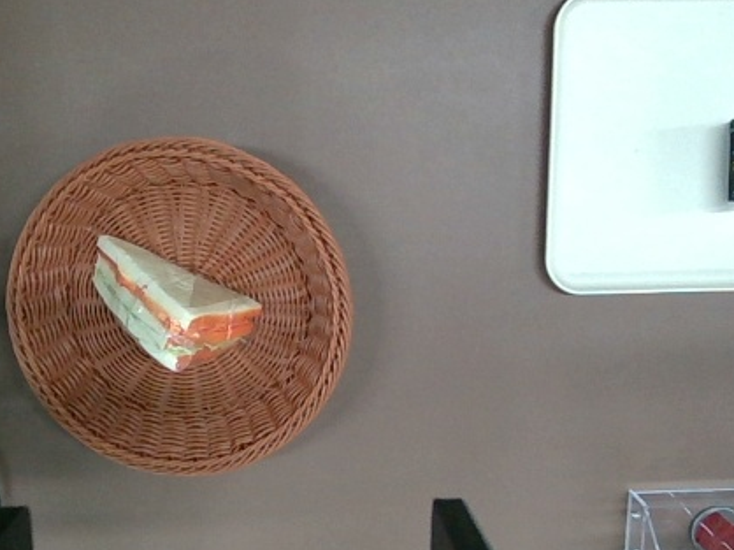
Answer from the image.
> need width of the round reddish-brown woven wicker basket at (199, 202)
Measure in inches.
11.6 inches.
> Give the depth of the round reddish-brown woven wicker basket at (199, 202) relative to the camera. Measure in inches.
23.7 inches.
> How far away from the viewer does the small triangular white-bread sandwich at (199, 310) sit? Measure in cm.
51.4 centimeters.
